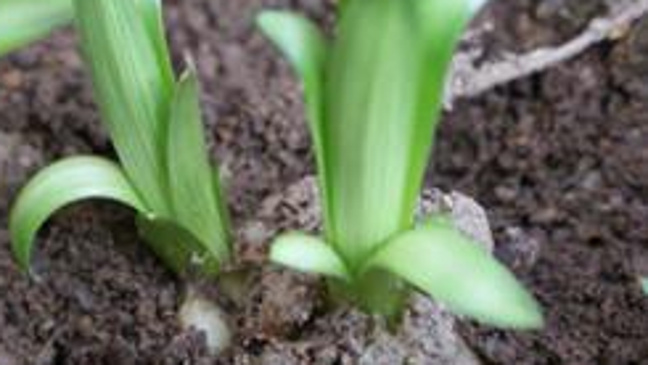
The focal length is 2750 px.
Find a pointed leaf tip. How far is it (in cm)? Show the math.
Pixel: (458, 276)
Edge pixels: (390, 242), (543, 321)
Apparent span = sqrt((543 - 390)^2 + (321 - 242)^2) = 172 px
Actual span ≈ 2.8 cm
Depth = focal length * actual span / apparent span = 2750 * 2.8 / 172 = 44.8 cm
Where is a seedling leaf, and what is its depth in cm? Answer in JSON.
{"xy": [371, 117], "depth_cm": 44.3}
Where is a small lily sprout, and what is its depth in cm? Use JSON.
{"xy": [390, 120], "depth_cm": 44.4}
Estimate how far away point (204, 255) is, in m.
0.500
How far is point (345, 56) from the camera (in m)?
0.437
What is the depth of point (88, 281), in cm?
51.4
